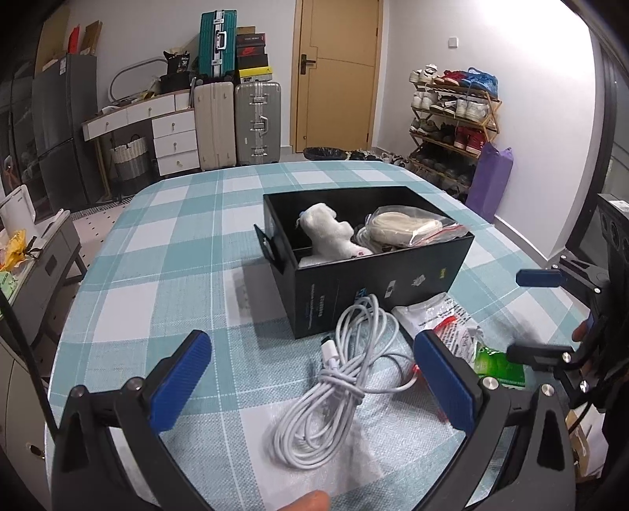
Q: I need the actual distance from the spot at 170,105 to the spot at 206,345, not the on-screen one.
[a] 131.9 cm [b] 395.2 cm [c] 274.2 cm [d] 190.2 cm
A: d
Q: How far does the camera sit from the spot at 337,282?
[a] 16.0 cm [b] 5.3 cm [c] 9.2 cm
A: a
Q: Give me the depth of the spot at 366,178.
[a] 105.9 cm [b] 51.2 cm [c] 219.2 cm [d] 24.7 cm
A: b
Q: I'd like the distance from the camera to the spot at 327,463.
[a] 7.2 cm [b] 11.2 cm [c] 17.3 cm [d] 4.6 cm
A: b
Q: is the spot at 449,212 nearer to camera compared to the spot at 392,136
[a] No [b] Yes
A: b
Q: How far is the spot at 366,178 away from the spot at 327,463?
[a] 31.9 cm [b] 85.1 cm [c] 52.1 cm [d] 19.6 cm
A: c
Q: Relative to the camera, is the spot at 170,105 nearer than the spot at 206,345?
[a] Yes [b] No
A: b
